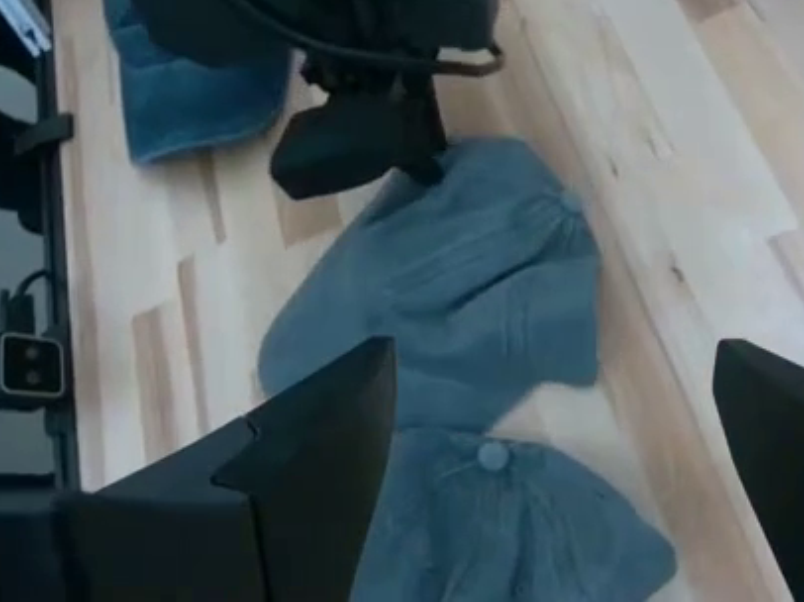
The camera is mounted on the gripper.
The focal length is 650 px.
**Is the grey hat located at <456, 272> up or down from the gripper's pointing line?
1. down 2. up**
1

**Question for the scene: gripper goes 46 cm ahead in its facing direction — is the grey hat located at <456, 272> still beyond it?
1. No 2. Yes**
1

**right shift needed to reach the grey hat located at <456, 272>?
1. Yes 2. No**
2

